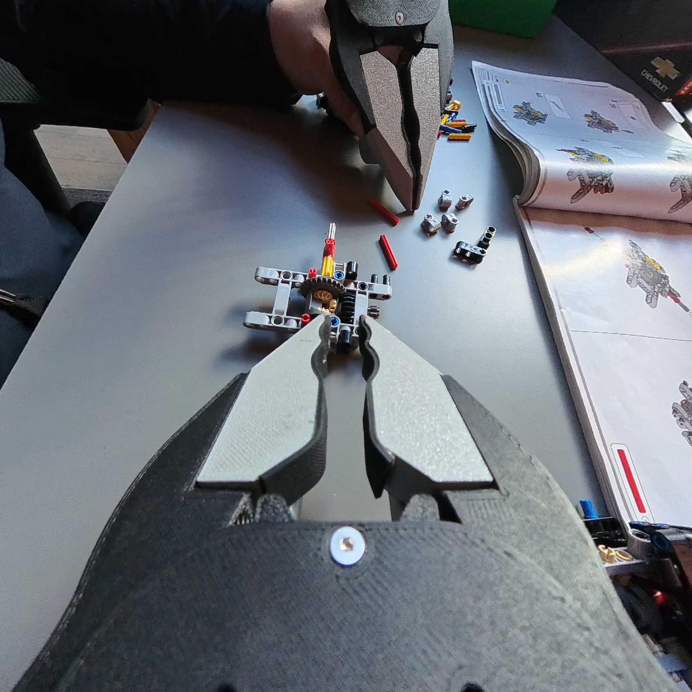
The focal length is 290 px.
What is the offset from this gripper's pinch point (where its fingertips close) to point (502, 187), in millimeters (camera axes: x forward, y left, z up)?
(117, -146, 133)

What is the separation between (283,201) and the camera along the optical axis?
23.7 centimetres

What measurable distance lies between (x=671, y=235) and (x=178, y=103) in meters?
0.468

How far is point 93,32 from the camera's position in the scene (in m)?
0.241

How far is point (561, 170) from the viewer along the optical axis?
22.9 centimetres

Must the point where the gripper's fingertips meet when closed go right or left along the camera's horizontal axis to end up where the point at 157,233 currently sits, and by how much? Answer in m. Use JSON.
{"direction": "left", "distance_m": 0.137}

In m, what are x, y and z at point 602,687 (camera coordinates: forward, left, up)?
(0.037, -0.032, -0.043)

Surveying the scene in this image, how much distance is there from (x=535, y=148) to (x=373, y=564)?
31.9 centimetres

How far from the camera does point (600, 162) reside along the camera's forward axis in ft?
0.765

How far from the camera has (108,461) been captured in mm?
146

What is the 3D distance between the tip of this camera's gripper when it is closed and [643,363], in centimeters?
20.4

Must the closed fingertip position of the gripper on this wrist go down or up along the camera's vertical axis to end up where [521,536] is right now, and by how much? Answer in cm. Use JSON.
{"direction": "down", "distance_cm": 5.0}

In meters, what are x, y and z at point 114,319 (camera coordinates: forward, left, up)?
(0.180, 0.143, 0.016)

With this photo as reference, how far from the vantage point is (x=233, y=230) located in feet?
0.719

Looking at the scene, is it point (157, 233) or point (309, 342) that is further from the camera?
point (157, 233)

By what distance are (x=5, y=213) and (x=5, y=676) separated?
0.884 ft

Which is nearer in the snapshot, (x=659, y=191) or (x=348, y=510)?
(x=348, y=510)

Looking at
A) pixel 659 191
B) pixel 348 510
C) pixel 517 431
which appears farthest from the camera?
pixel 659 191

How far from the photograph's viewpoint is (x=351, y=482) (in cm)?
15.1

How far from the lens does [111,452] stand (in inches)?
5.82

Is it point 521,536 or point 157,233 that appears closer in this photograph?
point 521,536

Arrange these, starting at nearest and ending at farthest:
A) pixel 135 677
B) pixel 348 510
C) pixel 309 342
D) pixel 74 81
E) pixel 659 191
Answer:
pixel 135 677 → pixel 309 342 → pixel 348 510 → pixel 659 191 → pixel 74 81

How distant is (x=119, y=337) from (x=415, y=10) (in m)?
0.282

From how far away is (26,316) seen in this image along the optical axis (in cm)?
19.9

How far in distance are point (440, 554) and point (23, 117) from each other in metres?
0.487

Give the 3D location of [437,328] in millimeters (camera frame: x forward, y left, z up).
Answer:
(197, -62, 12)

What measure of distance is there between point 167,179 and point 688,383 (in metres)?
0.405
